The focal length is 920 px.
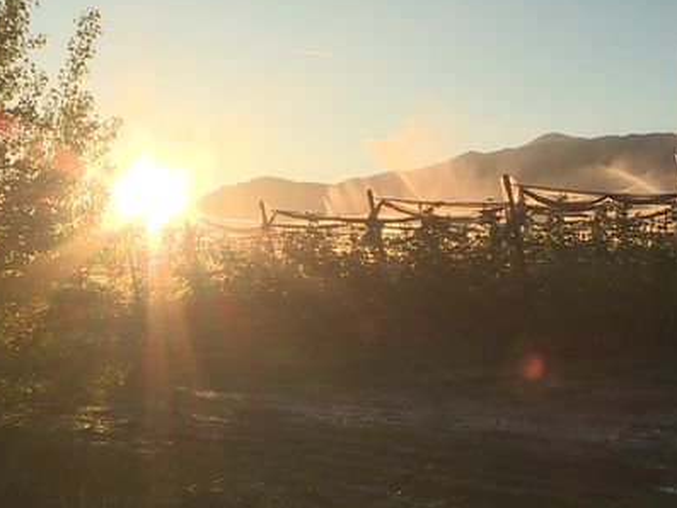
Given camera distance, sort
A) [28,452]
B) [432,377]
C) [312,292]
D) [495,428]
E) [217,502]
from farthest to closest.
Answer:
1. [312,292]
2. [432,377]
3. [495,428]
4. [28,452]
5. [217,502]

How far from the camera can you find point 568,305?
1481 cm

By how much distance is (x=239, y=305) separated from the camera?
63.3ft

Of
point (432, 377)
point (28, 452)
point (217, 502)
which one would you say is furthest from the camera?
point (432, 377)

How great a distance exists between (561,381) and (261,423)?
172 inches

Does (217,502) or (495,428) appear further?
(495,428)

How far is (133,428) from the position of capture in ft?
37.0

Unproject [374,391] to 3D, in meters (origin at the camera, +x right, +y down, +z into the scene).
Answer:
(0.53, 2.02, 13.53)

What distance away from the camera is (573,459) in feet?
30.3

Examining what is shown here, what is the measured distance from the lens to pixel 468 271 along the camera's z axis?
16406mm

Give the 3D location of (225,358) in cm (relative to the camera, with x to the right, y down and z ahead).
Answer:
(-202, 188, 1642)

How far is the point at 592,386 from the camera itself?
12577 millimetres

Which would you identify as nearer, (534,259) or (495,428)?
(495,428)

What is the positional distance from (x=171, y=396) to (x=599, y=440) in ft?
21.2

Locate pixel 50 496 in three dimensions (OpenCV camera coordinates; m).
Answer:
(-2.38, 2.01, 7.54)

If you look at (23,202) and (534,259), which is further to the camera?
(534,259)

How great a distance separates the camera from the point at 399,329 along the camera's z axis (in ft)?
54.2

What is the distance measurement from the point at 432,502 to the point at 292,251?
1237cm

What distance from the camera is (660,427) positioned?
1037 cm

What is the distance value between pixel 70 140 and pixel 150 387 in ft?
17.9

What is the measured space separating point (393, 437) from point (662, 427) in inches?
119

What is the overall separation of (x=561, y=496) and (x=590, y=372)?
5559 mm

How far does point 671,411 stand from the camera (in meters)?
11.0
